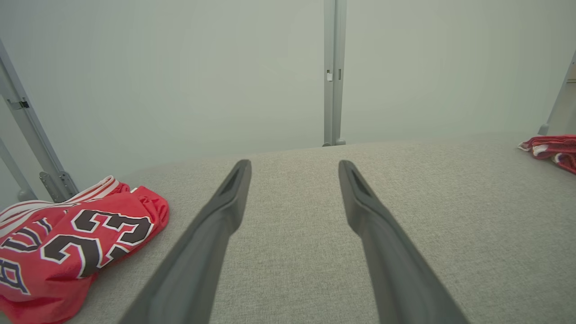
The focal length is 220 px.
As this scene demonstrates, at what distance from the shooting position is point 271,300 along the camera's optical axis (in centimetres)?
21.0

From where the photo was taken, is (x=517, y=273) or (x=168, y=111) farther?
(x=168, y=111)

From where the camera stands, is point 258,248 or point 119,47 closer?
point 258,248

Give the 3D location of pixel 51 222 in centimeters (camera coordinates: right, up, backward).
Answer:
(-27.2, -7.7, -24.0)

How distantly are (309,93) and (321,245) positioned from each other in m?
0.61

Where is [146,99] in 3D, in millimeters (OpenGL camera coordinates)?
(-470, 187, -728)

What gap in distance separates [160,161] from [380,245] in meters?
0.91

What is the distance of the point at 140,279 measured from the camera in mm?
236

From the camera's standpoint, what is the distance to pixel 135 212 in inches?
11.12

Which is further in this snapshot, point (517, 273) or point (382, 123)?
point (382, 123)

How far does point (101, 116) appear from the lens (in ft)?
2.41

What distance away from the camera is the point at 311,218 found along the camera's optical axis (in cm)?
29.9

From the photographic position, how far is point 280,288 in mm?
221

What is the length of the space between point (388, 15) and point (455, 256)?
74.4 centimetres

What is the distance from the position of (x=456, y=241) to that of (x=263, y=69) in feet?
2.21

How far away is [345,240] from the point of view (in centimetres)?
26.4

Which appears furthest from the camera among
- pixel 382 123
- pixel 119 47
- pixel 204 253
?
pixel 382 123

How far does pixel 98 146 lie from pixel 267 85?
64.8 cm

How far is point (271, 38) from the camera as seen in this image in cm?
69.1

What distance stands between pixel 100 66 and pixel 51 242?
69.2 centimetres

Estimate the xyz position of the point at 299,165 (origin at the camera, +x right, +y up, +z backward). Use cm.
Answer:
(2.3, -2.0, -43.1)

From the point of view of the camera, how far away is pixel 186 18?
64.4 cm

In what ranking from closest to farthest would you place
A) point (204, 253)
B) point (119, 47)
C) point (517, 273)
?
point (204, 253) → point (517, 273) → point (119, 47)
